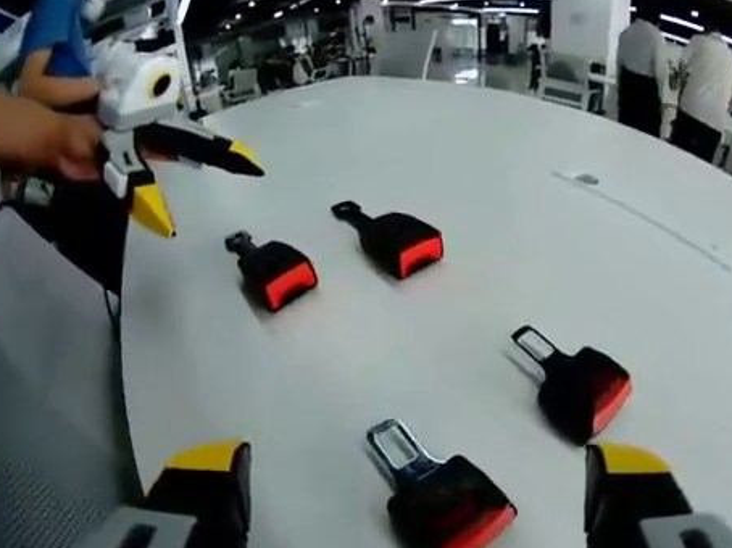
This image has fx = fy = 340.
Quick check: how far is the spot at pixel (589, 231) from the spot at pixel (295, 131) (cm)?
About 66.9cm.

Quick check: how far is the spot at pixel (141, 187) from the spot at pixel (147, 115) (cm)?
About 8.6cm.

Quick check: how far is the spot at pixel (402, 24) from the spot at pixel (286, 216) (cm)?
About 639.6cm.

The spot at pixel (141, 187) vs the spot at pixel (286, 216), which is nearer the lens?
the spot at pixel (141, 187)

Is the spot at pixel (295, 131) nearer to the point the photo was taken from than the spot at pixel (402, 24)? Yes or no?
Yes.

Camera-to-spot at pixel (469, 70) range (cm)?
Approximately 491.4cm.

